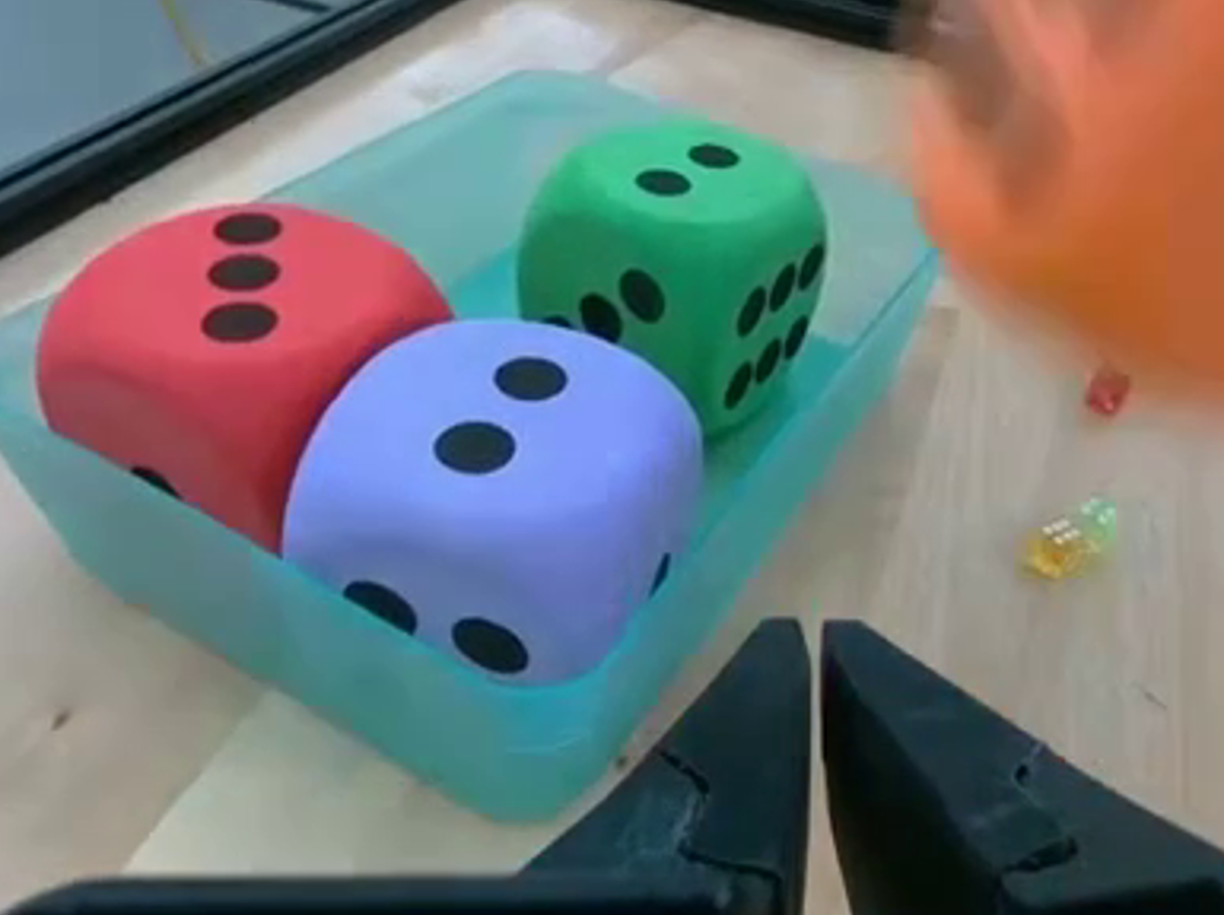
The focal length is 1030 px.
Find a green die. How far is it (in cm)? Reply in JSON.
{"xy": [685, 249], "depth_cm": 30.0}
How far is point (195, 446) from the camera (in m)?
0.237
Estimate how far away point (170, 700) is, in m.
0.261
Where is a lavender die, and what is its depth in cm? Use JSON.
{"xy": [503, 481], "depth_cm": 21.8}
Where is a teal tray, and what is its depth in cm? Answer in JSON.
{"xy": [459, 725], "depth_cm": 21.9}
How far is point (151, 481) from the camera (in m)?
0.249
